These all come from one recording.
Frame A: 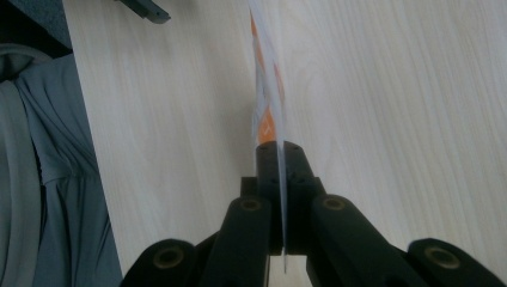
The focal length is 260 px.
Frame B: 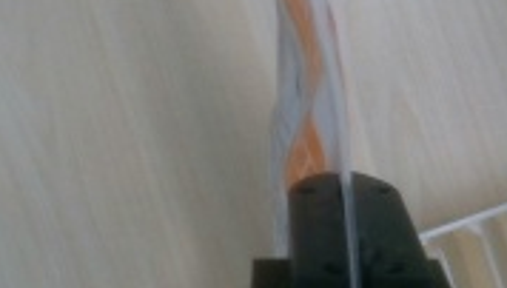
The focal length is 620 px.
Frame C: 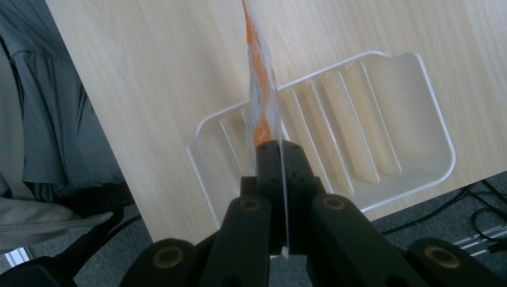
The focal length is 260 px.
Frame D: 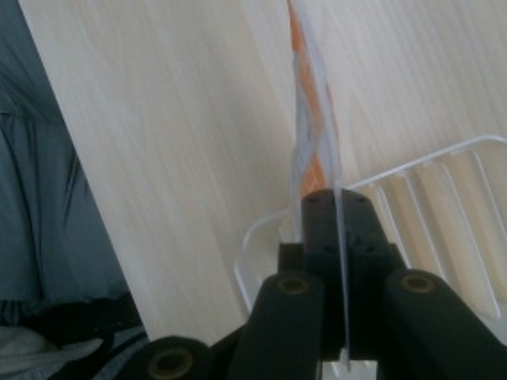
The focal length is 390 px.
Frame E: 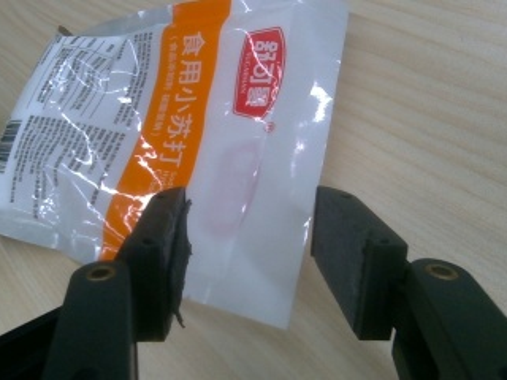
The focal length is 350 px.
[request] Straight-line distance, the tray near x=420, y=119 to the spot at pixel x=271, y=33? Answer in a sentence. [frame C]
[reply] I get 19.4 centimeters.
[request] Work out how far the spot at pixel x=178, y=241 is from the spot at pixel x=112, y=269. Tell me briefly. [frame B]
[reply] Around 4.0 centimeters, point to point.
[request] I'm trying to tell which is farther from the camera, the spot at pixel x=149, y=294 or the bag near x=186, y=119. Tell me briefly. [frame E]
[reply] The bag near x=186, y=119, by depth.
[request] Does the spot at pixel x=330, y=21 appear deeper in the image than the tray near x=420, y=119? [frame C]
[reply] yes
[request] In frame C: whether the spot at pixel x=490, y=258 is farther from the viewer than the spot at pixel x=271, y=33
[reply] yes
